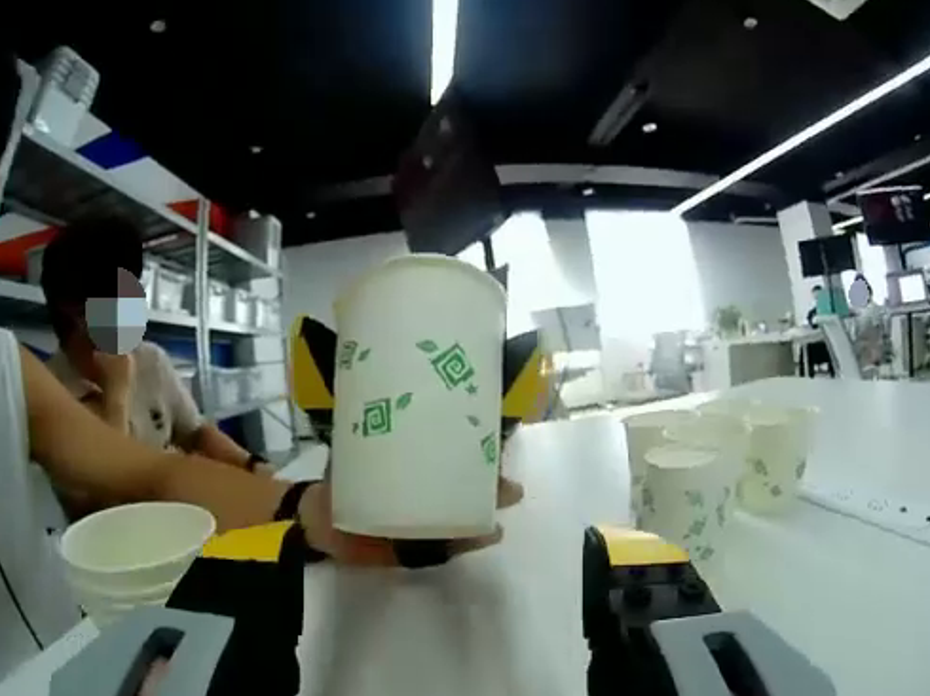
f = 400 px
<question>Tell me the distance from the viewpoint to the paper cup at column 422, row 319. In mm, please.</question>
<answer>The paper cup at column 422, row 319 has a depth from the camera of 133 mm.</answer>
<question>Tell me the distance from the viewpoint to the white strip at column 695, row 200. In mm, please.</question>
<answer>The white strip at column 695, row 200 has a depth from the camera of 4300 mm.</answer>
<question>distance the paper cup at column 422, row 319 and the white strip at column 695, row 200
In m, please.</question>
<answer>The direct distance between the paper cup at column 422, row 319 and the white strip at column 695, row 200 works out to 5.732 m.</answer>
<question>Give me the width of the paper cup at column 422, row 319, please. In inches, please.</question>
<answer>The estimated width of the paper cup at column 422, row 319 is 2.3 in.</answer>
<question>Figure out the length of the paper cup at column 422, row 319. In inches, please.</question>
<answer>The object referred to as the paper cup at column 422, row 319 is roughly 3.7 in long.</answer>
